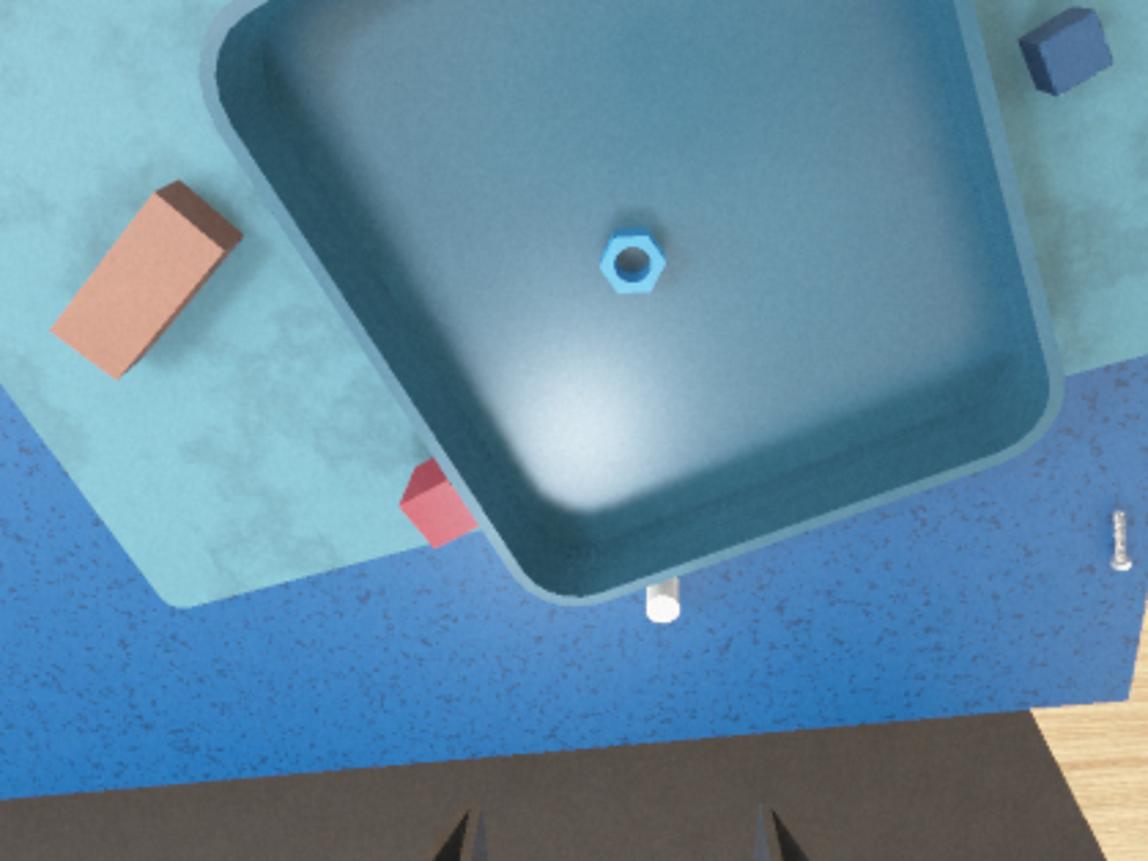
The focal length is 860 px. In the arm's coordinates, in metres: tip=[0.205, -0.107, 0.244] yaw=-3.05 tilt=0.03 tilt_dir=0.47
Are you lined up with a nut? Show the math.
Nut: pixel (628, 278)
Going straight down, the gripper lands at: (632, 250)
Error right in the picture ≈ -0.002 m
Error up in the picture ≈ -0.011 m
Picture right, in the arm's axes = (cos(yaw), sin(yaw)) = (cos(-3.05), sin(-3.05)) = (-0.996, -0.091)
Picture up, in the arm's axes = (-sin(yaw), cos(yaw)) = (0.091, -0.996)
Move = error right × picture right + error up × picture up = -0.002 × (-0.996, -0.091) + (-0.011) × (0.091, -0.996) = (0.001, 0.011) m
New position = tip + move = (0.205, -0.107) + (0.001, 0.011) = (0.206, -0.096) m
Distance to move = √(0.001² + 0.011²) = 0.011 m
Lined up (within 0.02 m)? 0.011 < 0.02, so yes
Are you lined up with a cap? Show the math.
Cap: pixel (664, 601)
Going straight down, the gripper lands at: (632, 250)
Error right in the picture ≈ 0.017 m
Error up in the picture ≈ -0.191 m
Picture right, in the arm's axes = (cos(yaw), sin(yaw)) = (cos(-3.05), sin(-3.05)) = (-0.996, -0.091)
Picture up, in the arm's axes = (-sin(yaw), cos(yaw)) = (0.091, -0.996)
Move = error right × picture right + error up × picture up = 0.017 × (-0.996, -0.091) + (-0.191) × (0.091, -0.996) = (-0.034, 0.189) m
New position = tip + move = (0.205, -0.107) + (-0.034, 0.189) = (0.171, 0.082) m
Distance to move = √((-0.034)² + 0.189²) = 0.192 m
Lined up (within 0.02 m)? 0.192 ≥ 0.02, so no
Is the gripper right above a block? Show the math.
Block: pixel (437, 505)
Going straight down, the gripper lands at: (632, 250)
Error right in the picture ≈ -0.097 m
Error up in the picture ≈ -0.119 m
Picture right, in the arm's axes = (cos(yaw), sin(yaw)) = (cos(-3.05), sin(-3.05)) = (-0.996, -0.091)
Picture up, in the arm's axes = (-sin(yaw), cos(yaw)) = (0.091, -0.996)
Move = error right × picture right + error up × picture up = -0.097 × (-0.996, -0.091) + (-0.119) × (0.091, -0.996) = (0.086, 0.127) m
New position = tip + move = (0.205, -0.107) + (0.086, 0.127) = (0.291, 0.020) m
Distance to move = √(0.086² + 0.127²) = 0.153 m
Lined up (within 0.02 m)? 0.153 ≥ 0.02, so no
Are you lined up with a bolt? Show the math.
Bolt: pixel (1119, 555)
Going straight down, the gripper lands at: (632, 250)
Error right in the picture ≈ 0.263 m
Error up in the picture ≈ -0.171 m
Picture right, in the arm's axes = (cos(yaw), sin(yaw)) = (cos(-3.05), sin(-3.05)) = (-0.996, -0.091)
Picture up, in the arm's axes = (-sin(yaw), cos(yaw)) = (0.091, -0.996)
Move = error right × picture right + error up × picture up = 0.263 × (-0.996, -0.091) + (-0.171) × (0.091, -0.996) = (-0.278, 0.146) m
New position = tip + move = (0.205, -0.107) + (-0.278, 0.146) = (-0.073, 0.039) m
Distance to move = √((-0.278)² + 0.146²) = 0.314 m
Lined up (within 0.02 m)? 0.314 ≥ 0.02, so no
